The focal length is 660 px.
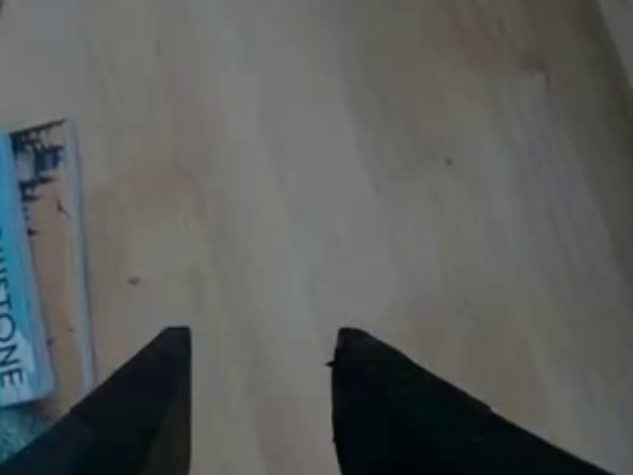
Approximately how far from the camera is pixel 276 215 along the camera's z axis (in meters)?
0.331

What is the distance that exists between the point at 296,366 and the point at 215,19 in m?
0.186

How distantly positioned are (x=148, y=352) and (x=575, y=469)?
5.3 centimetres

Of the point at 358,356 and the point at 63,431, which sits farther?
the point at 358,356

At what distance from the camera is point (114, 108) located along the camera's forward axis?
353mm

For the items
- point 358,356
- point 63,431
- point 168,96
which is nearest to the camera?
point 63,431

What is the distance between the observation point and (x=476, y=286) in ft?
1.023

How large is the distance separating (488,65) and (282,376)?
0.175 meters

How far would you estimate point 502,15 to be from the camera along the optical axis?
0.322 meters

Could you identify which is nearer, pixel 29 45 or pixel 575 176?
pixel 575 176

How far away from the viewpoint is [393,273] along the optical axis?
12.54 inches

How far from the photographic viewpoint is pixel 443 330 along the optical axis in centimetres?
31.2

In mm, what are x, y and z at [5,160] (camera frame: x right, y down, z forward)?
(-179, -45, 355)

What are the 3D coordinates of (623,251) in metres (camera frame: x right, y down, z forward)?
(0.127, 0.006, 0.303)

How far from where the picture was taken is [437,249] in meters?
0.316

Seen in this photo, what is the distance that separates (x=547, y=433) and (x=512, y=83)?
0.508ft

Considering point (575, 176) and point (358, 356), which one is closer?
point (358, 356)

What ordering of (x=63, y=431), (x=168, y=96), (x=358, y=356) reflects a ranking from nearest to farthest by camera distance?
(x=63, y=431), (x=358, y=356), (x=168, y=96)

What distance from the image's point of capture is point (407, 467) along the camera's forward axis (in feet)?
0.253

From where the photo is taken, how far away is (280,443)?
12.59 inches

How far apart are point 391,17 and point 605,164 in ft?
0.386

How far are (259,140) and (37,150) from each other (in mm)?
132

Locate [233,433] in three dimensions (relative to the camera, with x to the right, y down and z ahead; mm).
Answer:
(-42, 97, 324)
